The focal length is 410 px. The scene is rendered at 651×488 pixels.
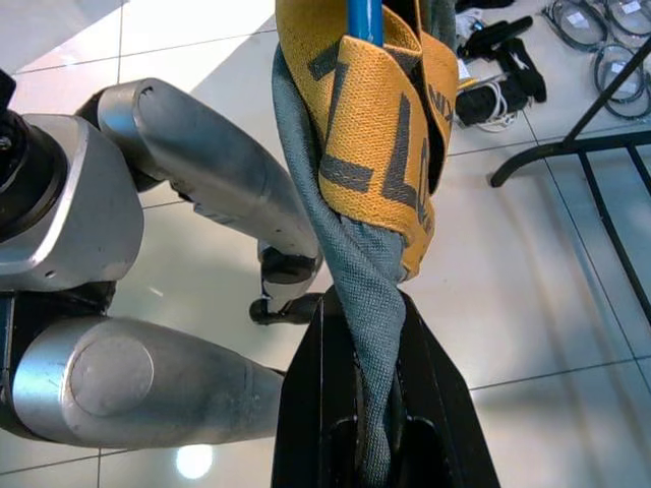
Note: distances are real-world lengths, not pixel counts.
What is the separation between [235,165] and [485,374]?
2.318ft

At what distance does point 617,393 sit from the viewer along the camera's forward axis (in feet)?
2.70

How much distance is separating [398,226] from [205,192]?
334 mm

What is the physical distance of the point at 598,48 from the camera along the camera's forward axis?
44.45 inches

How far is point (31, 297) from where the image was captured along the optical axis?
0.26 meters

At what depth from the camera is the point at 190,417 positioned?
0.32 meters

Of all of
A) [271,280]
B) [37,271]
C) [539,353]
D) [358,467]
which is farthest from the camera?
[539,353]

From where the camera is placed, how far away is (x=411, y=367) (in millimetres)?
72

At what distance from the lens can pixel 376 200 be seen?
82 millimetres

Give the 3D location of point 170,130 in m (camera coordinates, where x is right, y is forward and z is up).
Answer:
(-0.128, 0.327, 0.084)

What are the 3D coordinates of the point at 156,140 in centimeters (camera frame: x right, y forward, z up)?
(-13.6, 32.0, 7.5)

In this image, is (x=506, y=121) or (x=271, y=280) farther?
(x=506, y=121)

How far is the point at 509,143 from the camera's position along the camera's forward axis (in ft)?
3.40

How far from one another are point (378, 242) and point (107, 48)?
152.6 cm

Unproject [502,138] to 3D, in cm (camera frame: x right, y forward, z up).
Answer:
(44.0, 104.2, 24.7)

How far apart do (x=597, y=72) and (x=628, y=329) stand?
2.240ft

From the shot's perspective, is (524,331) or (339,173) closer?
(339,173)

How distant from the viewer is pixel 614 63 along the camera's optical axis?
1099 mm

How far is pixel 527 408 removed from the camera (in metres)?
0.82

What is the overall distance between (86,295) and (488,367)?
779 millimetres

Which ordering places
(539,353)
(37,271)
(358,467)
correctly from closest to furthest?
1. (358,467)
2. (37,271)
3. (539,353)

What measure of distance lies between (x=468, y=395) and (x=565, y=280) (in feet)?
3.19

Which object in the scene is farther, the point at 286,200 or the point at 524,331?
the point at 524,331
